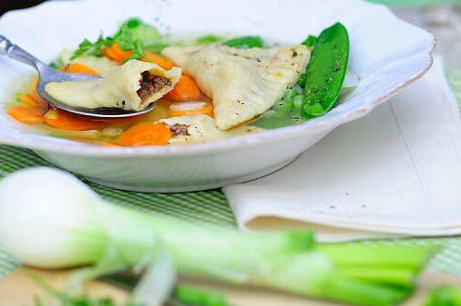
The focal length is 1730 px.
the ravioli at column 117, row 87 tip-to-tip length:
6.5 centimeters
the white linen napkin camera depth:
79.7 centimeters
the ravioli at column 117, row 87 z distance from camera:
81.8 centimeters
